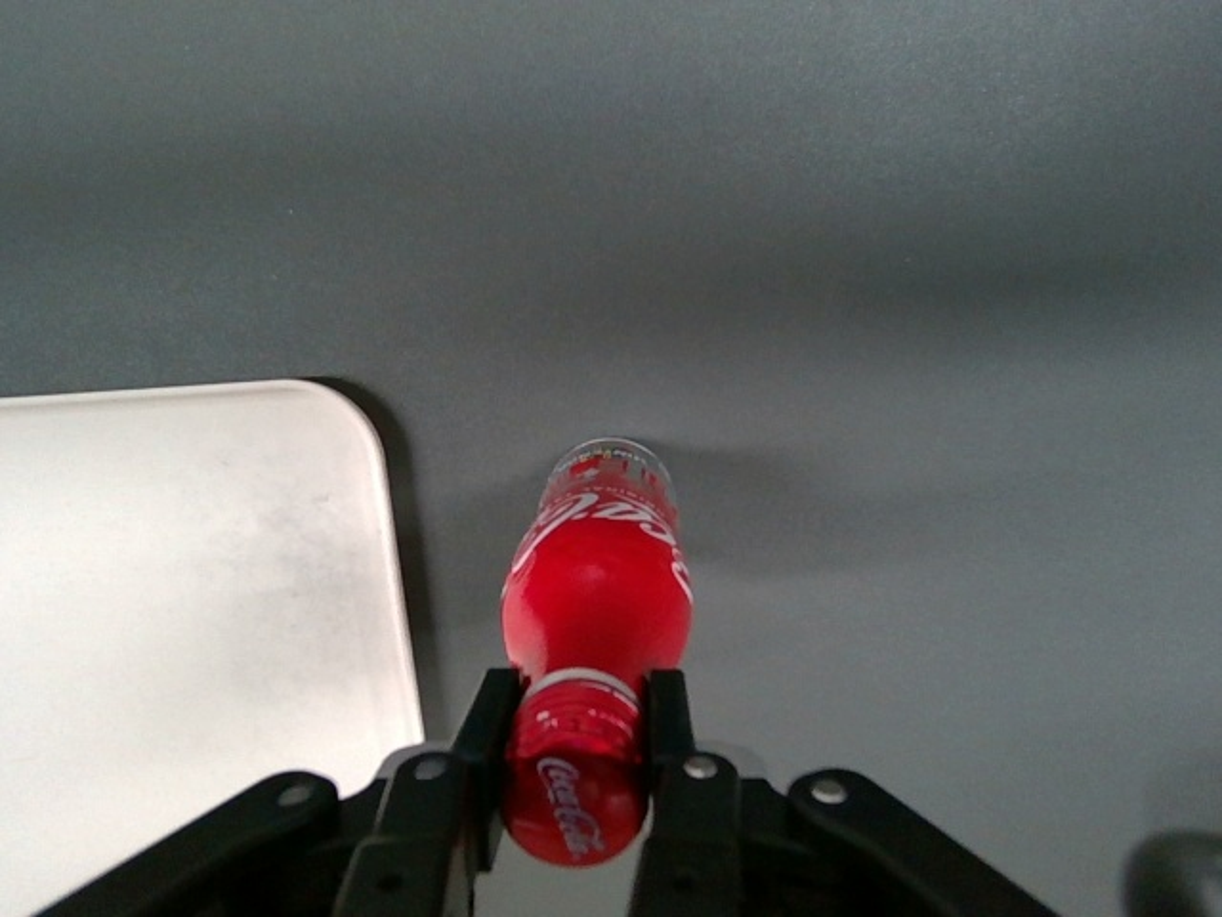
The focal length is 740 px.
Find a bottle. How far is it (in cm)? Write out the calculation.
Position in the image: (596, 583)
Opposite edges: (506, 653), (682, 653)
Apparent span = 682 − 506 = 176 px
Physical span ≈ 3.9 cm
Distance = focal length × physical span / apparent span = 740 × 3.9 / 176 = 16.4 cm
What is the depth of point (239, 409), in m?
0.292
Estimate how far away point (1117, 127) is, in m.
0.272
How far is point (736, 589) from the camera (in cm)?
31.1
